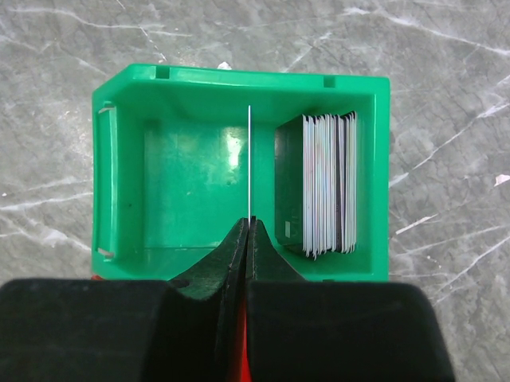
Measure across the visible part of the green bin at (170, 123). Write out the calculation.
Actual size ≈ 18.0 cm
Edges: (94, 171), (388, 174)
Size in the image = √((388 − 94)² + (174 − 171)²) = 294 px
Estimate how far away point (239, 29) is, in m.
0.244
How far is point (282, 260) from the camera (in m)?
0.095
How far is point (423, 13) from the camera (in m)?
0.259
